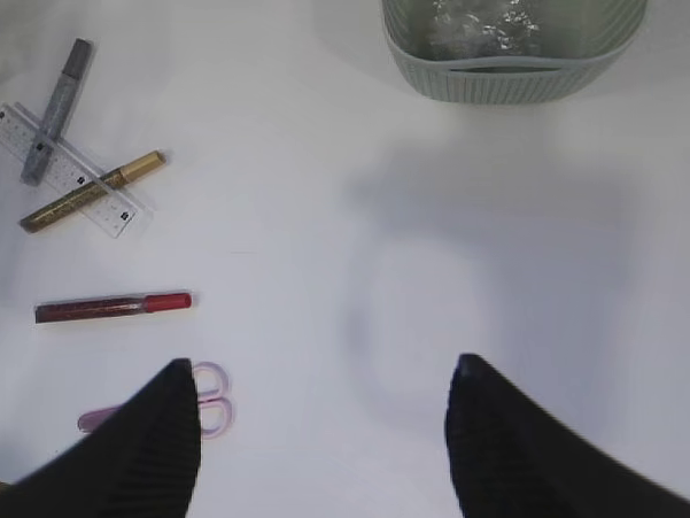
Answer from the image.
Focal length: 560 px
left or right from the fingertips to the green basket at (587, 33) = right
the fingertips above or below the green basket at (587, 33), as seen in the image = below
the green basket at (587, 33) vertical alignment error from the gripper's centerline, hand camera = up: 5.0 centimeters
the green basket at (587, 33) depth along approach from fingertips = 30.7 centimeters
